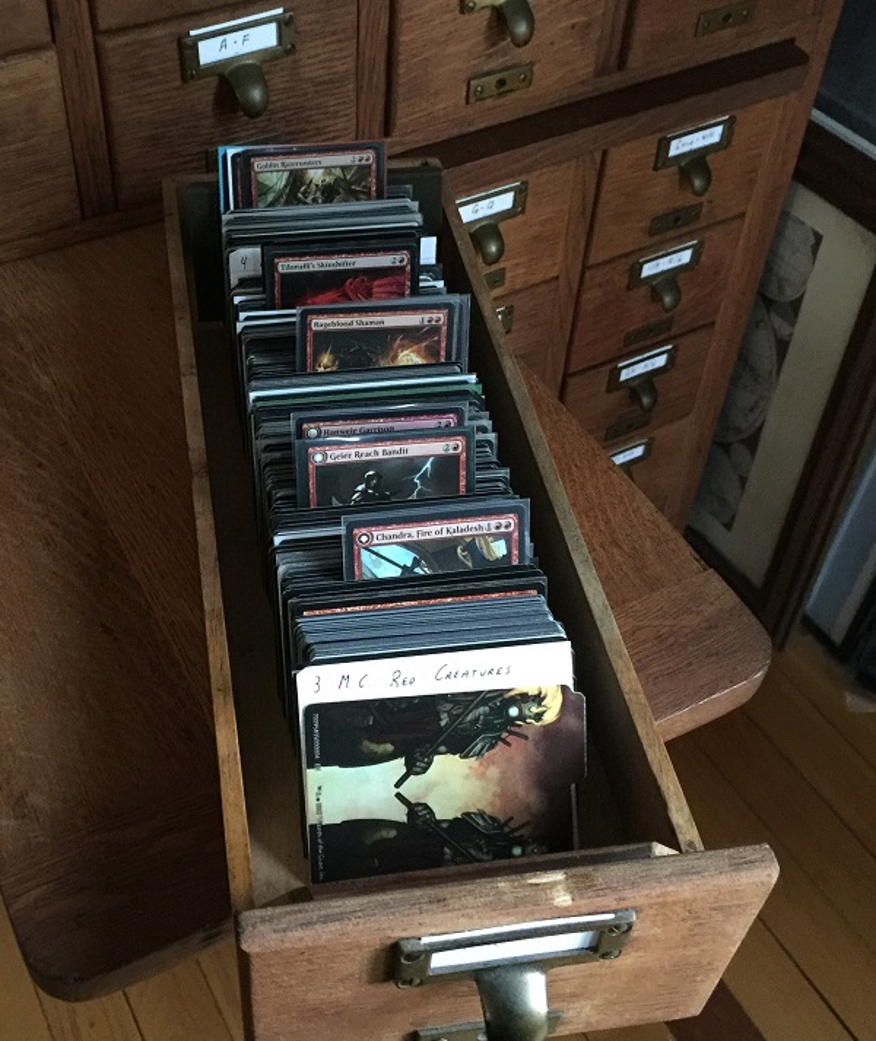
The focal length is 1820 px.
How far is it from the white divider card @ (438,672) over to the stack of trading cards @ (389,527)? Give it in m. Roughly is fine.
0.06 m
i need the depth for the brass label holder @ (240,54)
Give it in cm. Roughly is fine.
90 cm
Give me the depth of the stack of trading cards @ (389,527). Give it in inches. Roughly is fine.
27 in
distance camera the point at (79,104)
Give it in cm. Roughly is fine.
87 cm
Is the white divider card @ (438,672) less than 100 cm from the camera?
yep
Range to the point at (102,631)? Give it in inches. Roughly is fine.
30 in
